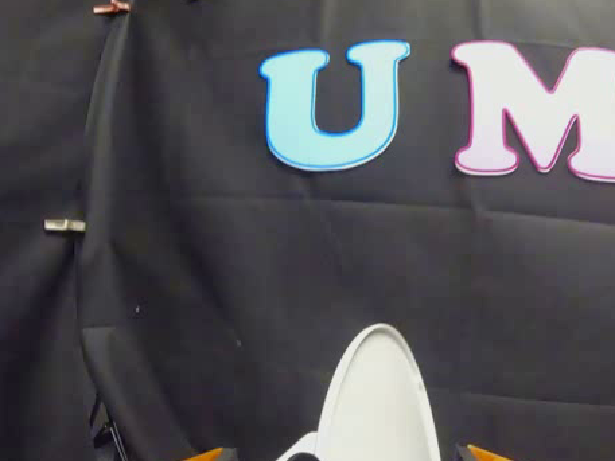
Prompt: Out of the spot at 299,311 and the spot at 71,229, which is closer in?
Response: the spot at 299,311

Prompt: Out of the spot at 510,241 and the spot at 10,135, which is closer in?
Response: the spot at 510,241

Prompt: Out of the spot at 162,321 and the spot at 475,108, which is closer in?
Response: the spot at 475,108

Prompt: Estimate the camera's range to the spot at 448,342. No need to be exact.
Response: around 0.72 metres

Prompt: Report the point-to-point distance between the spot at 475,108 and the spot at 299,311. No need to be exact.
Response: around 0.54 metres

